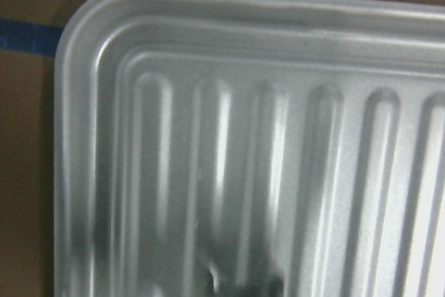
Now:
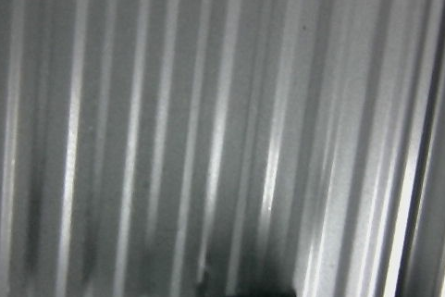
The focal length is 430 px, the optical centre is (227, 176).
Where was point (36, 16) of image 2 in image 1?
[206, 193]
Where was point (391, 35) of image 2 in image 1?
out of view
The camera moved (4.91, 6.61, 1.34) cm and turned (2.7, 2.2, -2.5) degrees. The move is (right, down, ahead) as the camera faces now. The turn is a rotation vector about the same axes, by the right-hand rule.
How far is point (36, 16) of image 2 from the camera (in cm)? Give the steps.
In image 1: (206, 193)
Lens distortion: small
Corrected for the turn = (206, 193) rotated by (-2.7, -2.2, 2.5) degrees = (188, 212)
Parallax in y = 212 - 16 = 196 px
Pixels from centre = 212 - 176 = 36 px
Depth = (focal length * move down - pixels from centre * move ahead) / parallax = (430 * 6.61 - 36 * 1.34) / 196 = (2842.3 - 48.24) / 196 = 2794.06 / 196 = 14.3 cm
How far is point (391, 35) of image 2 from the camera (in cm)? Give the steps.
In image 1: out of view, so can't triangulate
Depth ~ 15.0 cm
